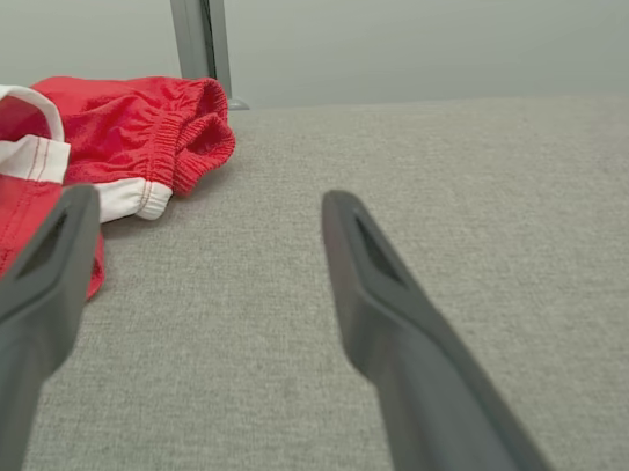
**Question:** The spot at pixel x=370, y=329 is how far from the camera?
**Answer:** 3.3 inches

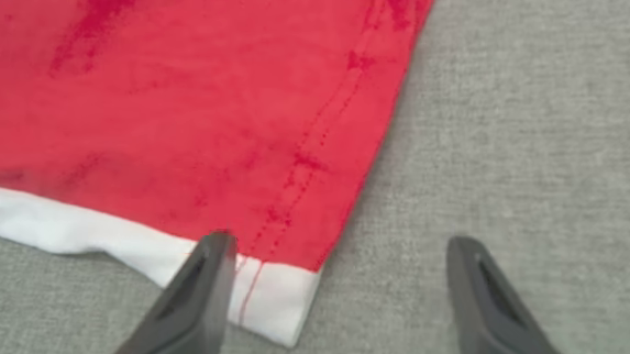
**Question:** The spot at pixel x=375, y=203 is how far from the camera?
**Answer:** 4.7 inches

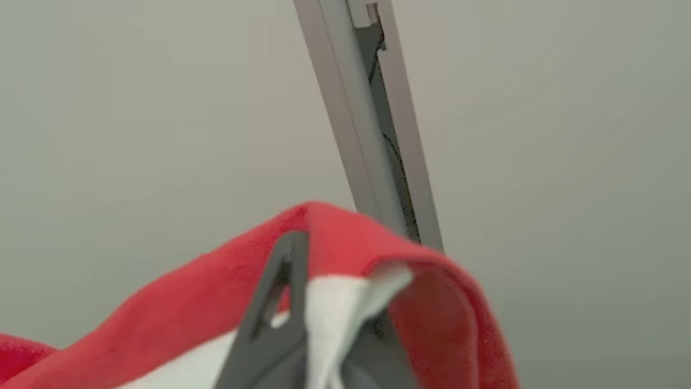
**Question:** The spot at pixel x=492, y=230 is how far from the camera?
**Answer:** 18.7 inches

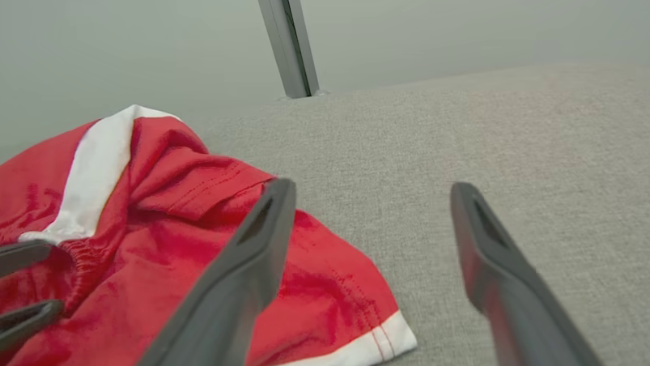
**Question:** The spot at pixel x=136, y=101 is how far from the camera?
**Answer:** 29.5 inches

